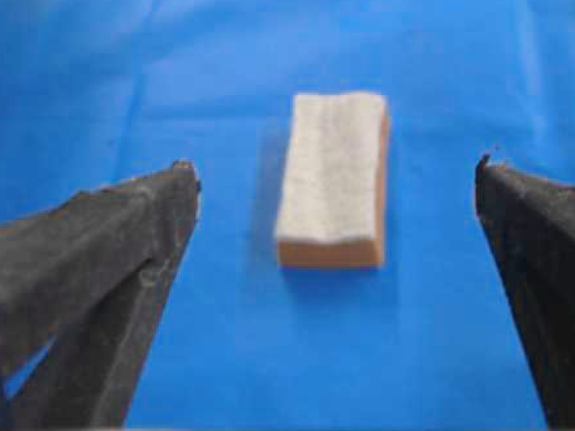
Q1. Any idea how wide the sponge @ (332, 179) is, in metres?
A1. About 0.057 m

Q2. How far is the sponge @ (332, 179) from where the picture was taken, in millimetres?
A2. About 455 mm

